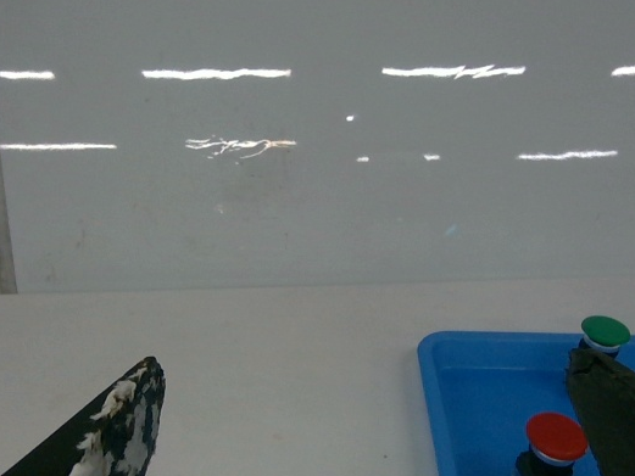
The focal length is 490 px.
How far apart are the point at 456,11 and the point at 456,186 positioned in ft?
0.69

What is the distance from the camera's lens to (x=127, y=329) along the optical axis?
1.827 ft

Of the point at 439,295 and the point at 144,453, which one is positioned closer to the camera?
the point at 144,453

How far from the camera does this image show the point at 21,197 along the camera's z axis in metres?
0.62

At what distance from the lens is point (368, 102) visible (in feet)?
2.01

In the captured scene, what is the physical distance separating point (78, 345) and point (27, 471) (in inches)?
20.46

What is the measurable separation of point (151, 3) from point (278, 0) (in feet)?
0.47

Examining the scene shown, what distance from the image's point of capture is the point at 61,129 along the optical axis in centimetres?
60.7

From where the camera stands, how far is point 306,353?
51.2 centimetres

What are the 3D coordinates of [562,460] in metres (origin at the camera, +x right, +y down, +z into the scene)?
(0.155, 0.142, 0.302)

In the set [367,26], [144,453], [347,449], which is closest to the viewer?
[144,453]

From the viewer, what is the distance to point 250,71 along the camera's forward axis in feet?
1.97

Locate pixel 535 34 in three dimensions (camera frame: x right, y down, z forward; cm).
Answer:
(26.5, -24.7, 60.5)

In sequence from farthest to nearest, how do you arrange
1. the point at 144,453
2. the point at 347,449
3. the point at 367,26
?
the point at 367,26 > the point at 347,449 > the point at 144,453

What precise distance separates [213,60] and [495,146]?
0.36 m

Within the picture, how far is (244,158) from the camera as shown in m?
0.62

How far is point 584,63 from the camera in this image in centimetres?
61.6

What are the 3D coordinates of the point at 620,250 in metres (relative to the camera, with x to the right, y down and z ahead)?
(0.413, 0.017, 0.662)

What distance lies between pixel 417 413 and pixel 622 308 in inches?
12.50

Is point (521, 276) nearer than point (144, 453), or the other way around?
point (144, 453)

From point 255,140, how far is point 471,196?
0.932 feet

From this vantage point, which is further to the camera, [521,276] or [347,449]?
[521,276]

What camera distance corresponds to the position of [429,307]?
0.58m
